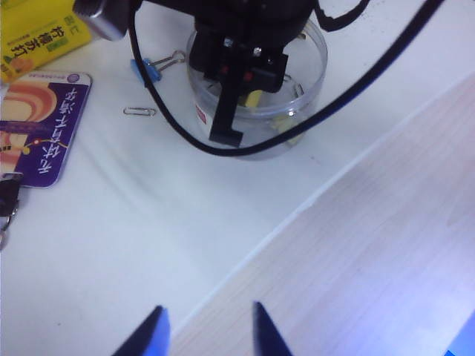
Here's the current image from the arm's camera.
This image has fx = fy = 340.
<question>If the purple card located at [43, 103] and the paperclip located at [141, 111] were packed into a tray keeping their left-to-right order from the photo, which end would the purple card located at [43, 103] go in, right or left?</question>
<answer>left</answer>
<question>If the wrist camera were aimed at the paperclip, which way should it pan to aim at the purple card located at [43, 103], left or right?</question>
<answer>left</answer>
